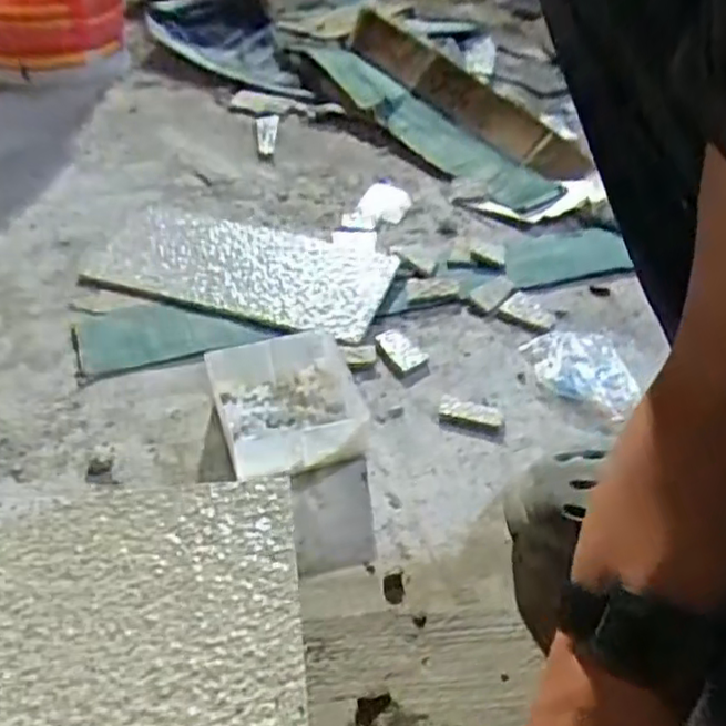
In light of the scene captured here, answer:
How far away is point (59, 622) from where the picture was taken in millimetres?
384

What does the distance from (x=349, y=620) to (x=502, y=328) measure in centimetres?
34.3

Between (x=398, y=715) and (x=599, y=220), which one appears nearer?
(x=398, y=715)

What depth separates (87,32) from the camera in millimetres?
1175

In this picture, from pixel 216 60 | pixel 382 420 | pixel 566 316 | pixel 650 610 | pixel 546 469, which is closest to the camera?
pixel 650 610

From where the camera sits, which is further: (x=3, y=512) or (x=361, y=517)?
(x=361, y=517)

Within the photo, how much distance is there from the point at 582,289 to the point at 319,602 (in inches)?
17.59

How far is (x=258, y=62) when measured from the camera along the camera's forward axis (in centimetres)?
118.2

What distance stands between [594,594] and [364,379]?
35.1 cm

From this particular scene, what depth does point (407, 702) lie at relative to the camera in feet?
1.489

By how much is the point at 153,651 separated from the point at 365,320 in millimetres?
400

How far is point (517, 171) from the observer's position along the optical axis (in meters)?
0.922

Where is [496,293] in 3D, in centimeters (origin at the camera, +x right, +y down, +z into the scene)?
(13.4, -7.1, 75.7)

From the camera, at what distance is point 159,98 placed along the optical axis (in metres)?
1.118

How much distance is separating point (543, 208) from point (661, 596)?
0.615 m

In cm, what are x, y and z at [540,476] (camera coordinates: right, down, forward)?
(12.6, 8.0, 53.1)

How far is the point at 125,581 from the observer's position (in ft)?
1.325

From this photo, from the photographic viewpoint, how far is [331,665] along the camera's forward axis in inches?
18.54

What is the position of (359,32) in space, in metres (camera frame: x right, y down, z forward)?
(-0.005, -0.534, 1.220)

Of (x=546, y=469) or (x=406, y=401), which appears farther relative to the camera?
(x=406, y=401)

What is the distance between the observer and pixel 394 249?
2.597 feet

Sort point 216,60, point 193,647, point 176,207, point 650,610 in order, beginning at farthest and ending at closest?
point 216,60 > point 176,207 > point 193,647 > point 650,610

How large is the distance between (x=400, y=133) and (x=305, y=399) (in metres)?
0.530
